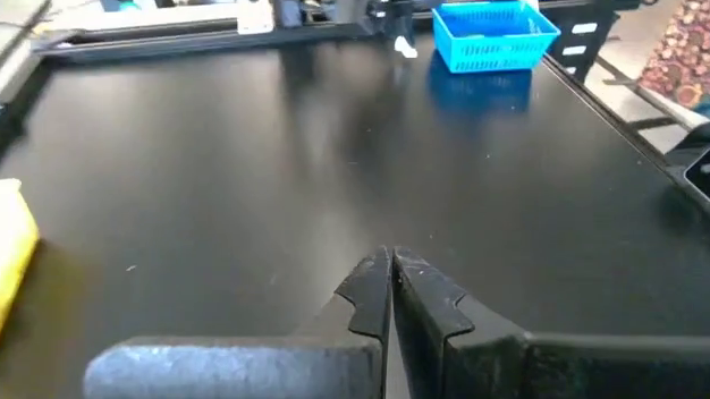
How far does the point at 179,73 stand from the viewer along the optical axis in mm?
510

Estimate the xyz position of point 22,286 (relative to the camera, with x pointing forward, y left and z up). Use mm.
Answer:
(296, 268, -70)

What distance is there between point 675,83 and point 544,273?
205.1 centimetres

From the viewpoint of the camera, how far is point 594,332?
0.27 m

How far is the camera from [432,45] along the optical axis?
0.56 m

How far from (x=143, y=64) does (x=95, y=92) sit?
0.263 ft

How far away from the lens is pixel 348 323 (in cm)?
6.2

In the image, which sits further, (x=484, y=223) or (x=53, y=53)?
(x=53, y=53)

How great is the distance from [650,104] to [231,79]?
6.984 ft

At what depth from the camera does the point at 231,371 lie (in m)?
0.04

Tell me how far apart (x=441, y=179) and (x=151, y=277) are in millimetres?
278

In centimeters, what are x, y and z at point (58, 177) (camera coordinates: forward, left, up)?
(37.7, 30.4, 2.3)

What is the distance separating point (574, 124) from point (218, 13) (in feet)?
1.86

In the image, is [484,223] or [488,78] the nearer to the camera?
[484,223]

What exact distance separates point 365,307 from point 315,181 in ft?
1.01

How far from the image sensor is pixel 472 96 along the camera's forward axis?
1.545 feet

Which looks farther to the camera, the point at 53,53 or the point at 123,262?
the point at 53,53

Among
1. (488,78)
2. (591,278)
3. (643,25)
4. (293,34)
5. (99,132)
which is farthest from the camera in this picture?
(643,25)

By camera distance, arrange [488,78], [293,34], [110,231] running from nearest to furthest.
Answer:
[110,231] < [488,78] < [293,34]

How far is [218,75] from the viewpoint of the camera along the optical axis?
506 mm

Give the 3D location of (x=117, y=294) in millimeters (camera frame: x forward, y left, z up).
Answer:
(291, 188, -75)

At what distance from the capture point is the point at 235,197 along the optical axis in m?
0.36

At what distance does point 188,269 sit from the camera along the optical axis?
0.30m
